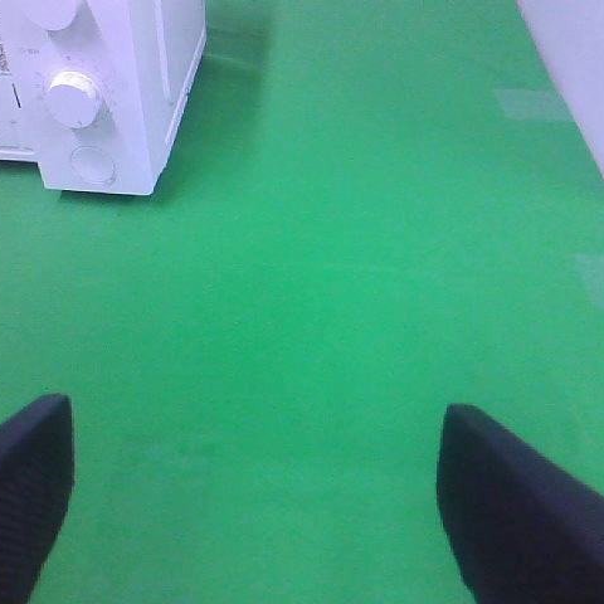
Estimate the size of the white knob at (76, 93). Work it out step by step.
Physical size ≈ 3.9 cm
Endpoints: (62, 123), (85, 76)
Apparent size = √((85 - 62)² + (123 - 76)²) = 52 px
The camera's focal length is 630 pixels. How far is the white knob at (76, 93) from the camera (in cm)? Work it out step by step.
Distance = focal length × physical size / apparent size = 630 × 3.9 / 52 = 47.2 cm
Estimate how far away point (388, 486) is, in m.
0.378
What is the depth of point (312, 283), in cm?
48.6
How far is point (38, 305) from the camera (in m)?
0.464
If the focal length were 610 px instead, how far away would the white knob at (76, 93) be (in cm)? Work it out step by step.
Distance = focal length × physical size / apparent size = 610 × 3.9 / 52 = 45.8 cm
